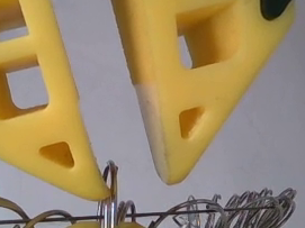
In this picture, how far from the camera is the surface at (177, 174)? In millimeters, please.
87
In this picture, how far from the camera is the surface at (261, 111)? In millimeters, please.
485
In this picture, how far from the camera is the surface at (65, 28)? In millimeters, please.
493
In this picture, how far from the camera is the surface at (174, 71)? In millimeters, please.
76
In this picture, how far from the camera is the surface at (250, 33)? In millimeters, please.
76
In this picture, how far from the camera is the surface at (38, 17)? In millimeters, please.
66
